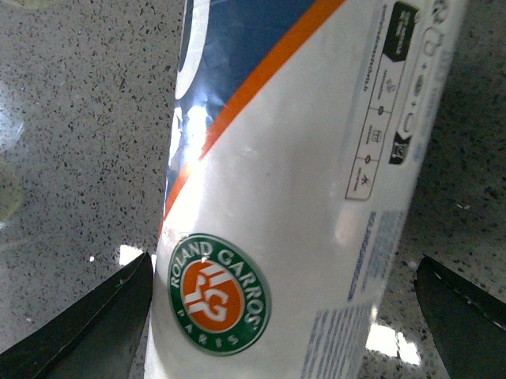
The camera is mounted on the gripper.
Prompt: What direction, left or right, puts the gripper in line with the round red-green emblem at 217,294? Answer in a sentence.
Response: In the photo, the round red-green emblem at 217,294 is found to the left of the gripper.

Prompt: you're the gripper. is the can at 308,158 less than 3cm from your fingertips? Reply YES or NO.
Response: NO

